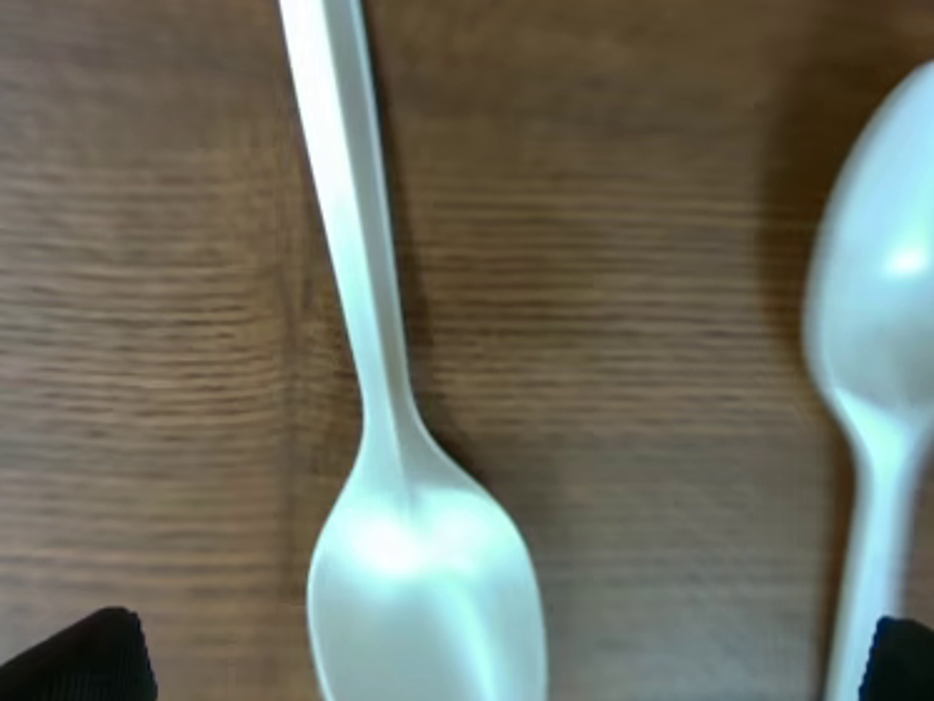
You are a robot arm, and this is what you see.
axial distance tip to the white spoon at 426,632	2.8 centimetres
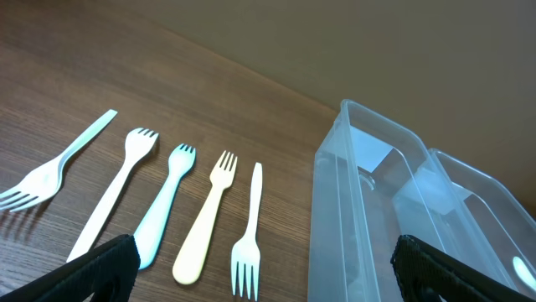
axial distance tip to the pale white fork at 36,189	10.7 centimetres
